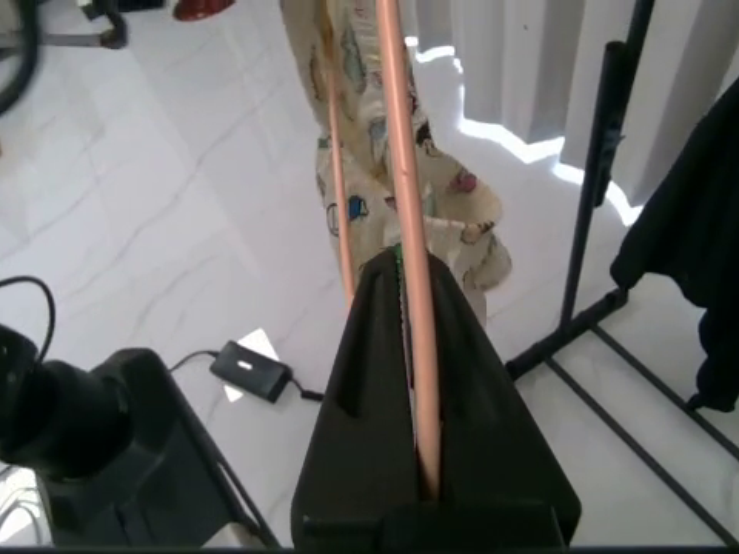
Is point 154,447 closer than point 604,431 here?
Yes

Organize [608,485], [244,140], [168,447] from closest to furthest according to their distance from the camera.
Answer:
[168,447] → [608,485] → [244,140]

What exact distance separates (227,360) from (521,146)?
1.112m

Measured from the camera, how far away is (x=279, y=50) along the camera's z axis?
220.5cm

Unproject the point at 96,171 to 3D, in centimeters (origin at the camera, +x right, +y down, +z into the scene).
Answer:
(-112.0, -43.2, 199.5)

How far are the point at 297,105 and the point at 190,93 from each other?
580 mm

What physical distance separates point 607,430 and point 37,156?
245.1 centimetres

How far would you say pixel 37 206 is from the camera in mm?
1956

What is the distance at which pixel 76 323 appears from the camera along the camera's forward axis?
154.9 centimetres

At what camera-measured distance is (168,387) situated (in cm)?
46.8

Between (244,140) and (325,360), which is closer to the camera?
(325,360)

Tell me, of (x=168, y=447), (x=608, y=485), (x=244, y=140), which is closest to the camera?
(x=168, y=447)

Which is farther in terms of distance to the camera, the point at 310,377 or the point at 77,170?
the point at 77,170

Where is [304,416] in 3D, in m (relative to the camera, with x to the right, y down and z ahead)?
(-0.161, 0.344, 1.217)

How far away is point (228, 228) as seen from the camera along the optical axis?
64.34 inches

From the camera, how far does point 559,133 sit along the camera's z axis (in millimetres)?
1581

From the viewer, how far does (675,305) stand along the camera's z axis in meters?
1.203

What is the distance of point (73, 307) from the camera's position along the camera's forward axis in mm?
1596

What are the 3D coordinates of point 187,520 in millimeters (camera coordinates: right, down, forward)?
(-145, 195, 387)

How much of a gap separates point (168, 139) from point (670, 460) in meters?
1.983

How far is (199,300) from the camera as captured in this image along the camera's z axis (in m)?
1.487

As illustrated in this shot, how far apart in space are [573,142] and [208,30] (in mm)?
1905

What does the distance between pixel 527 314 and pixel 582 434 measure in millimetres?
319
